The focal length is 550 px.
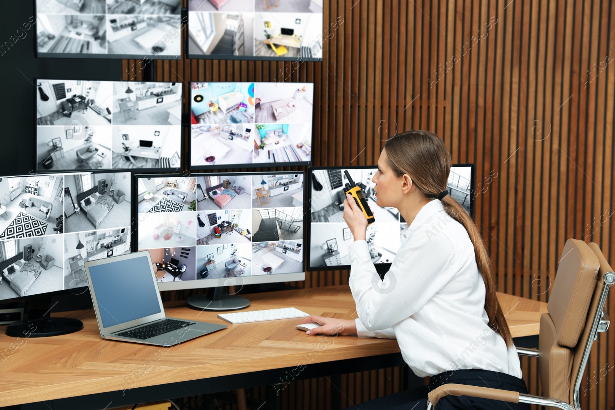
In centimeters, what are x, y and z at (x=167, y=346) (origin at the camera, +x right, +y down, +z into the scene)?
(-47, 48, 186)

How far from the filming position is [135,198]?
2.24 m

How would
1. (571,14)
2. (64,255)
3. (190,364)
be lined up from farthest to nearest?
1. (571,14)
2. (64,255)
3. (190,364)

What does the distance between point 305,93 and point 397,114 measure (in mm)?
872

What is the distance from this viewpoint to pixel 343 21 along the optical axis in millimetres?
3412

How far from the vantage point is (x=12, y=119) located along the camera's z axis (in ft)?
8.00

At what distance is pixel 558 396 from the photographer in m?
1.80

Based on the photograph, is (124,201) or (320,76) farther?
(320,76)

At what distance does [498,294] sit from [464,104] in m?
1.26

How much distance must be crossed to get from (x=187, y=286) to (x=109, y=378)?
750mm

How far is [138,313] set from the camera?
6.90 ft

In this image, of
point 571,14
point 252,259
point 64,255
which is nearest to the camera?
point 64,255

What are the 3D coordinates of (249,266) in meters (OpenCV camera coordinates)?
(-0.25, 0.27, 2.43)

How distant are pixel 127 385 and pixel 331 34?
2501 mm

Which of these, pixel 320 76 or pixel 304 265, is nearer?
pixel 304 265

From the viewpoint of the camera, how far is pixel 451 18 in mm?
3340

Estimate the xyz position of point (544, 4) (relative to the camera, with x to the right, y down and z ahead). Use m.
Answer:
(1.39, -1.18, 3.24)

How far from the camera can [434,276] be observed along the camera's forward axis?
5.63 ft

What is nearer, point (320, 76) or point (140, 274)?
point (140, 274)

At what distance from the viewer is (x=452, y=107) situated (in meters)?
3.40

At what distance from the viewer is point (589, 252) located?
1802 millimetres

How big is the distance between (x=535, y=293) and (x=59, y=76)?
9.42 ft

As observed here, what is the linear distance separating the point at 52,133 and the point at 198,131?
0.63 metres
